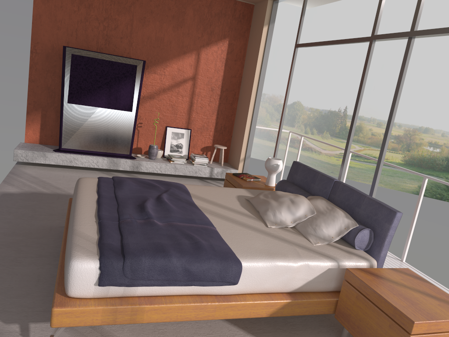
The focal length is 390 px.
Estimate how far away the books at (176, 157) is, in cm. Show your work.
Opposite edges: (167, 157), (186, 158)
True size ≈ 32.3 cm
Apparent size = √((186 − 167)² + (158 − 157)²) = 19 px
Depth = focal length × true size / apparent size = 390 × 32.3 / 19 = 663.0 cm
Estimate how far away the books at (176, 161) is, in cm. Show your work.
Opposite edges: (167, 159), (186, 161)
True size ≈ 33.1 cm
Apparent size = √((186 − 167)² + (161 − 159)²) = 19 px
Depth = focal length × true size / apparent size = 390 × 33.1 / 19 = 679.4 cm
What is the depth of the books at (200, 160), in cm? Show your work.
Opposite edges: (191, 160), (208, 161)
True size ≈ 29.7 cm
Apparent size = √((208 − 191)² + (161 − 160)²) = 17 px
Depth = focal length × true size / apparent size = 390 × 29.7 / 17 = 681.4 cm
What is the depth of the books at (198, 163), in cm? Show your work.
Opposite edges: (190, 161), (207, 163)
True size ≈ 30.6 cm
Apparent size = √((207 − 190)² + (163 − 161)²) = 17 px
Depth = focal length × true size / apparent size = 390 × 30.6 / 17 = 702.0 cm
